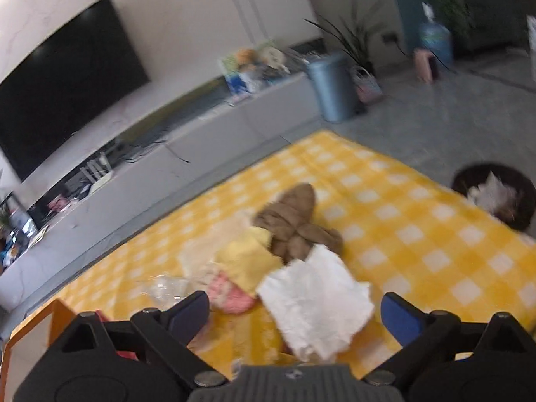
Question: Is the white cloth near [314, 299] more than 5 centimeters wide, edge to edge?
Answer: Yes.

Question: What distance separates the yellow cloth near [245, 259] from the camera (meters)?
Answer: 0.361 meters.

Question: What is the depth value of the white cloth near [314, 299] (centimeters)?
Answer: 27.4 centimeters.

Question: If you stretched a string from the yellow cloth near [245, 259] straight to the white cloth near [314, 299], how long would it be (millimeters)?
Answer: 123 millimeters.

